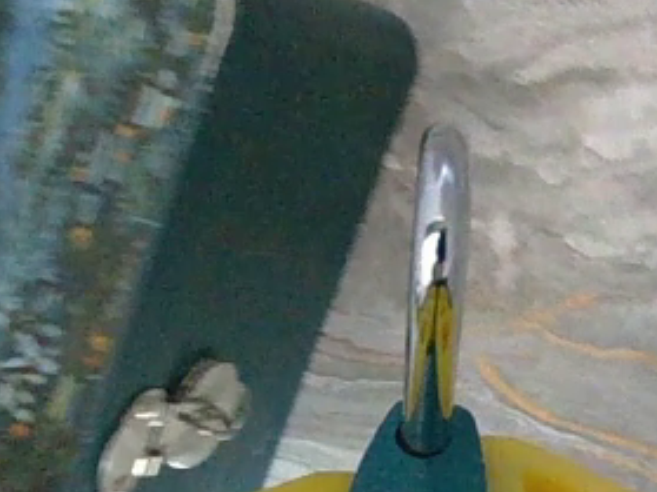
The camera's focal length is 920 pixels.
Operator: For this image, determine the depth of the point at (57, 389). Give it in inches. Number only.
Robot: 6.3
Operator: Which is at a greater distance from the camera, the point at (52, 104) or the point at (307, 469)?
Robot: point at (307, 469)
Operator: Is the point at (403, 217) nearer to the camera than the point at (443, 427), or the other way round?
Robot: point at (443, 427)
Operator: When you look at this photo, can you tell me which of the two, the point at (488, 60) or the point at (64, 356), is positioned farther away from the camera that took it?
Robot: point at (488, 60)
Operator: What distance is there between the point at (443, 427) and the point at (488, 60) in inches? Number only.
Robot: 5.1
